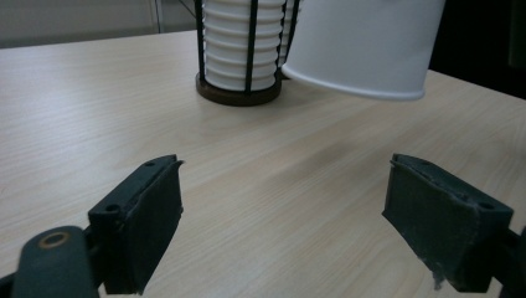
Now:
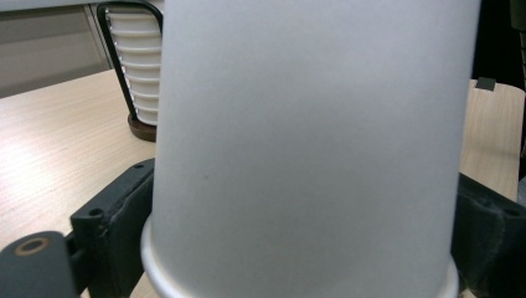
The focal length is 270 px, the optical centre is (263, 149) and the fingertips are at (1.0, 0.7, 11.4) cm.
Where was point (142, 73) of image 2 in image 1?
[222, 37]
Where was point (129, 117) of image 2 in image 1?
[197, 76]
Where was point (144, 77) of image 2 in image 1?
[224, 41]
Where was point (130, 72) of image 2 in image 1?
[211, 35]
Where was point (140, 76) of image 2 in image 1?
[220, 40]
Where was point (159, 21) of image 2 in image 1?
out of view
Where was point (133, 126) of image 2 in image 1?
[200, 85]
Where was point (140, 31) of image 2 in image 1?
out of view
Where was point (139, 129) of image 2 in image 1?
[206, 89]
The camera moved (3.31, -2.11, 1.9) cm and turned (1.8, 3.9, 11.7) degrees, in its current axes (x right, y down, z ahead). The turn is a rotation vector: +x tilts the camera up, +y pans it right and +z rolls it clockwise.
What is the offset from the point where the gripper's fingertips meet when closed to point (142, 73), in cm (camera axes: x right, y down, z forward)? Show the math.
In image 1: (222, 37)
Lens distortion: small
With the camera's turn undone = (222, 37) rotated by (-1.8, -3.9, -11.7) degrees = (182, 58)
Shift in x = 182 - 142 = 40 px
Pixels from centre = 182 - 263 = -81 px
Depth = (focal length × move right - pixels from centre × move ahead) / shift = (270 × 3.31 - (-81) × 1.9) / 40 = (893.7 - (-153.9)) / 40 = 1047.6 / 40 = 26.2 cm
Right of the camera = (x - centre x) × depth / focal length = (142 - 263) × 26.2 / 270 = -11.7 cm
Down from the camera = (y - centre y) × depth / focal length = (73 - 149) × 26.2 / 270 = -7.4 cm
From the fingertips = (right, down, depth) - fingertips = (-11.7, -7.4, 26.2) - (1.0, 0.7, 11.4) = (-12.7, -8.1, 14.8) cm
Would closing now pinch that exact spot? no
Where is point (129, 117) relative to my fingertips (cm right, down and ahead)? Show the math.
In image 1: (197, 76)
Lens distortion: small
With the camera's turn undone = (197, 76) rotated by (-1.8, -3.9, -11.7) degrees = (165, 100)
Shift in x = 165 - 129 = 36 px
Pixels from centre = 165 - 263 = -98 px
Depth = (focal length × move right - pixels from centre × move ahead) / shift = (270 × 3.31 - (-98) × 1.9) / 36 = (893.7 - (-186.2)) / 36 = 1079.9 / 36 = 30.0 cm
Right of the camera = (x - centre x) × depth / focal length = (129 - 263) × 30.0 / 270 = -14.9 cm
Down from the camera = (y - centre y) × depth / focal length = (117 - 149) × 30.0 / 270 = -3.6 cm
From the fingertips = (right, down, depth) - fingertips = (-14.9, -3.6, 30.0) - (1.0, 0.7, 11.4) = (-15.9, -4.3, 18.6) cm
Would closing now pinch that exact spot? no
